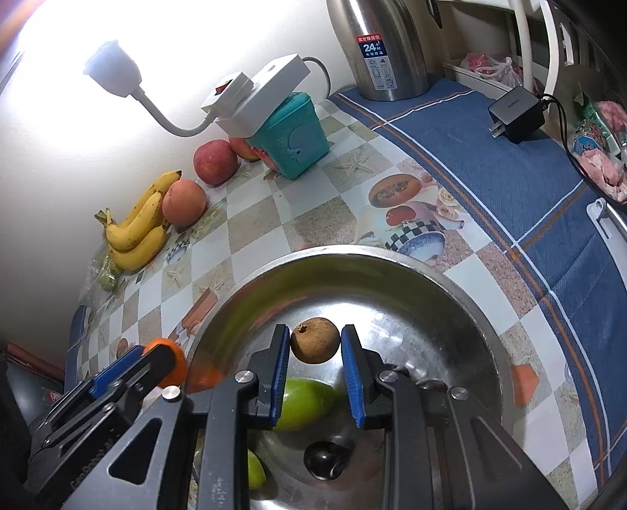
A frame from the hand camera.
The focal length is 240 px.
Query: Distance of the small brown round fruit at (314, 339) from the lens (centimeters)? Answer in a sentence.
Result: The z-distance from the camera to the small brown round fruit at (314, 339) is 12 cm.
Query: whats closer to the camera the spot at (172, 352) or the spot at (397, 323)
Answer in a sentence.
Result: In the comparison between the spot at (172, 352) and the spot at (397, 323), the closer to the camera is the spot at (172, 352).
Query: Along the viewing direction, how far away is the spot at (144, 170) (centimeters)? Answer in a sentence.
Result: Seen from the camera, the spot at (144, 170) lies at a depth of 35 cm.
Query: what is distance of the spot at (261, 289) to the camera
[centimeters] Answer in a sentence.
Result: Looking through the camera, the spot at (261, 289) is about 19 cm away.
